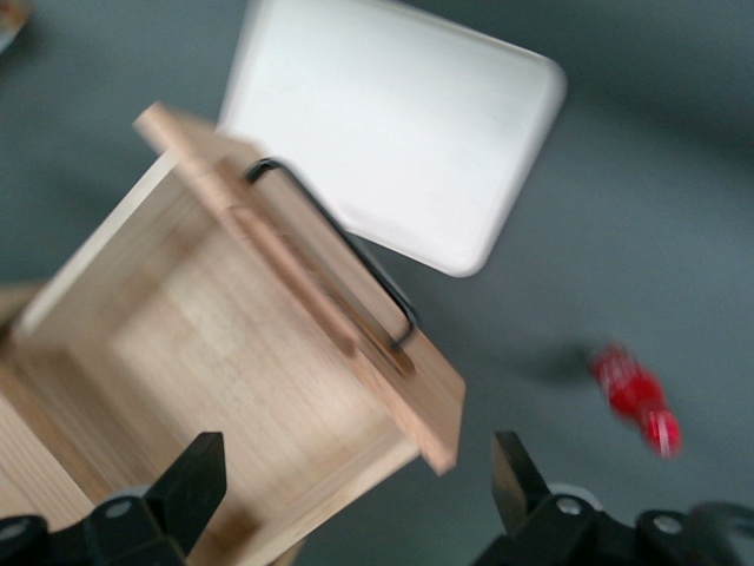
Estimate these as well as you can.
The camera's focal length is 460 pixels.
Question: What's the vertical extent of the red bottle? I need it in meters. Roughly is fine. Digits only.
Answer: 0.18

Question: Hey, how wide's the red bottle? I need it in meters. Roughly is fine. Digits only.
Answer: 0.05

